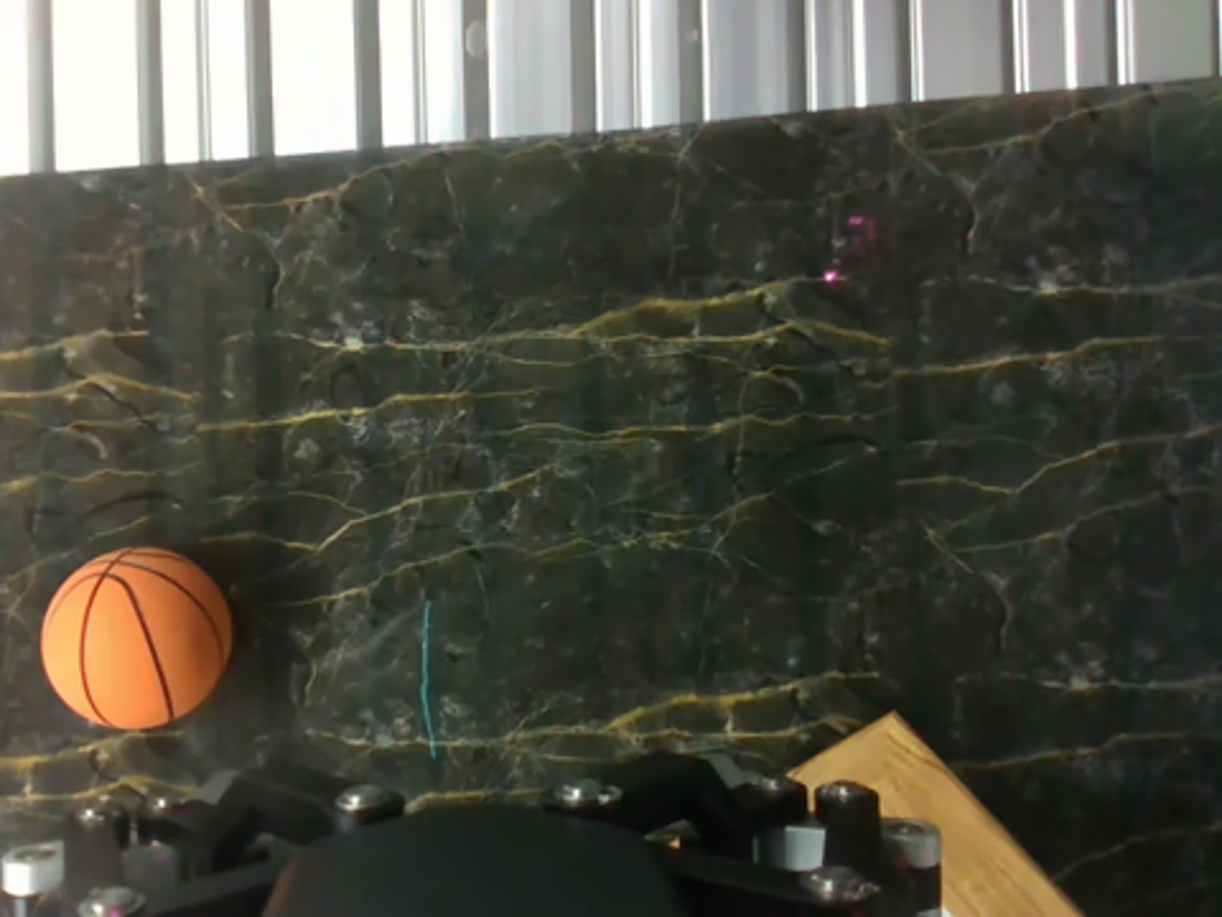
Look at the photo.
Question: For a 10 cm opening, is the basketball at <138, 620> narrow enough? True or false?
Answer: true

